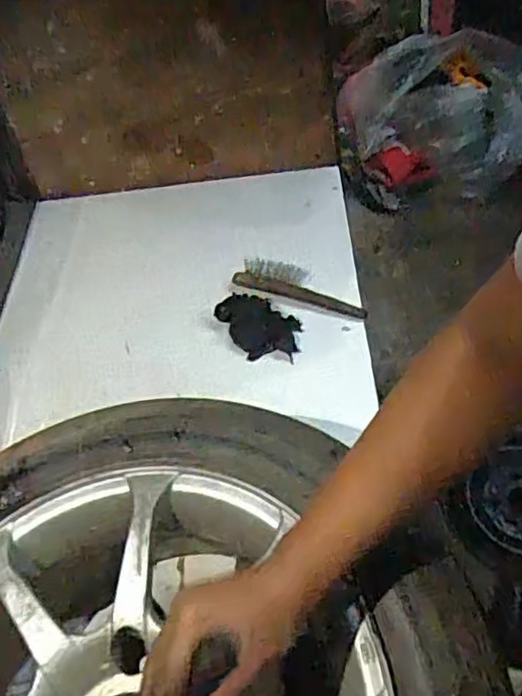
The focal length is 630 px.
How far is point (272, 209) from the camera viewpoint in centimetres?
103.9

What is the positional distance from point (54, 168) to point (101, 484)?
2.319 feet

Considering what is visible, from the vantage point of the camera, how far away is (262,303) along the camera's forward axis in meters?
0.886

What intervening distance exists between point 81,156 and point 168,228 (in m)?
0.222

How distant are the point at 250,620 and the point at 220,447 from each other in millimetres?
190

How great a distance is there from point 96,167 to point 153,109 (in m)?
0.156

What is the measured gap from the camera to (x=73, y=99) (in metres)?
0.940

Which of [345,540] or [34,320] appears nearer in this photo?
[345,540]

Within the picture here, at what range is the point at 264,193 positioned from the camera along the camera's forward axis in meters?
1.048

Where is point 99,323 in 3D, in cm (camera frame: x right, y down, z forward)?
(-24.1, -3.9, 95.8)

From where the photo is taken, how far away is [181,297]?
982 mm

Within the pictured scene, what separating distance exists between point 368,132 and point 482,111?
1.079 feet

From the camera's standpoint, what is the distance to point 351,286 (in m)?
0.916

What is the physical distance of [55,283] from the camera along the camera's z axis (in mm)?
951

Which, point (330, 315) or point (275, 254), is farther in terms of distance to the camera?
point (275, 254)

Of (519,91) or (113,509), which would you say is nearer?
(113,509)

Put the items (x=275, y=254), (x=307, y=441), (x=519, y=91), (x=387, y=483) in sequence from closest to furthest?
(x=387, y=483) → (x=307, y=441) → (x=275, y=254) → (x=519, y=91)

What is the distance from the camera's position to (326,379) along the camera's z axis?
0.831m

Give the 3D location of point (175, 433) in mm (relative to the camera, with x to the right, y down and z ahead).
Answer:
(-80, 78, 609)

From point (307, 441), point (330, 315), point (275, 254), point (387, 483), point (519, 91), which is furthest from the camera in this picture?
point (519, 91)

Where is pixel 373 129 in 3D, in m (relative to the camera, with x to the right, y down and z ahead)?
(0.318, -0.621, 1.719)

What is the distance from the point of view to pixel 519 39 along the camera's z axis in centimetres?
163.5

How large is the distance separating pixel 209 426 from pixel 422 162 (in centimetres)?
139.9
